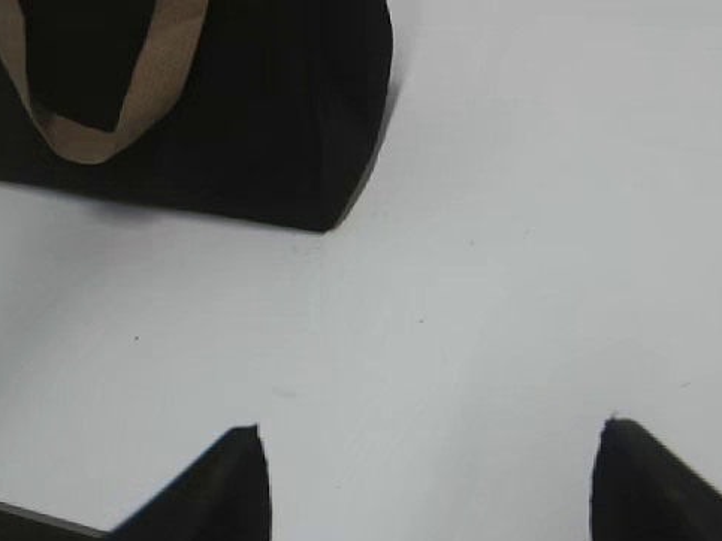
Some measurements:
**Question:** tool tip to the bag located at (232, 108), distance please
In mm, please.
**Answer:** 317

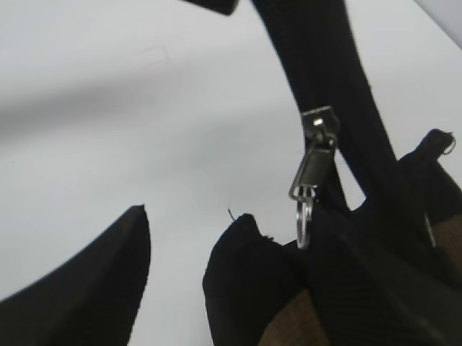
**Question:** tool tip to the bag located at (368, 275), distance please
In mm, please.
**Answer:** 53

